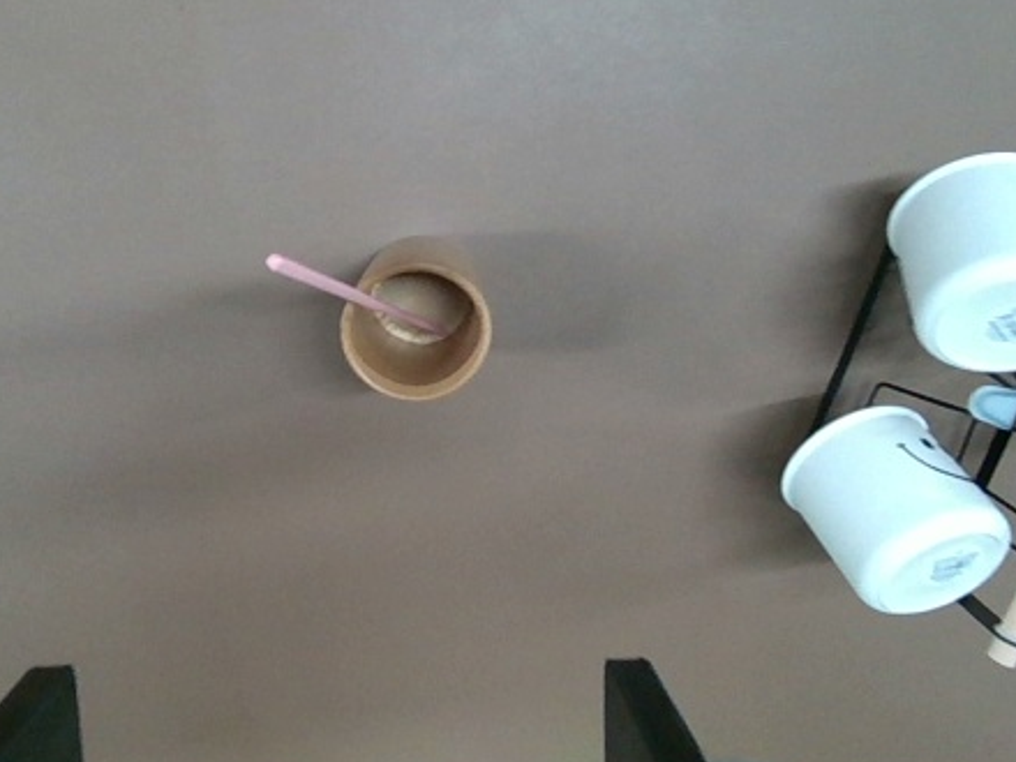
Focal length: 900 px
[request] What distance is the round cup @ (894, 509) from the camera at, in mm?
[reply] 478 mm
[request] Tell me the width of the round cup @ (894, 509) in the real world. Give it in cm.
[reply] 11.5 cm
